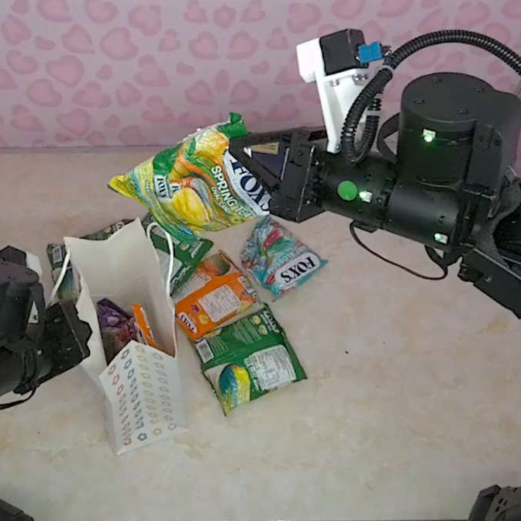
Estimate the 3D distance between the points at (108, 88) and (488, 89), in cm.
86.6
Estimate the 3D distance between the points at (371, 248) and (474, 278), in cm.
69.4
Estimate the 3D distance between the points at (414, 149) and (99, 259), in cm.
49.7
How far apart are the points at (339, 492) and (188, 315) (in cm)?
33.6
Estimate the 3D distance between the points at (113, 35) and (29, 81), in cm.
20.0
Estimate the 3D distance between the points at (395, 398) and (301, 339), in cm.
16.5
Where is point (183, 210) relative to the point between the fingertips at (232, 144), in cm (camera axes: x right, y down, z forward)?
-4.6, 6.1, 4.4
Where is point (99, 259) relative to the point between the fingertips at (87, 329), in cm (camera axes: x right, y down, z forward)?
0.2, -7.6, 7.7
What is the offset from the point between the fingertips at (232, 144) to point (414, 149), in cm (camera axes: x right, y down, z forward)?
10.7, 1.7, -15.3
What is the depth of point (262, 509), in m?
0.798
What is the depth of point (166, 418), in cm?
81.1
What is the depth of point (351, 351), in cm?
94.4
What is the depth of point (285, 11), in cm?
103.7
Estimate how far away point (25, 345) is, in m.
0.558
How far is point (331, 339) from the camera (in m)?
0.954
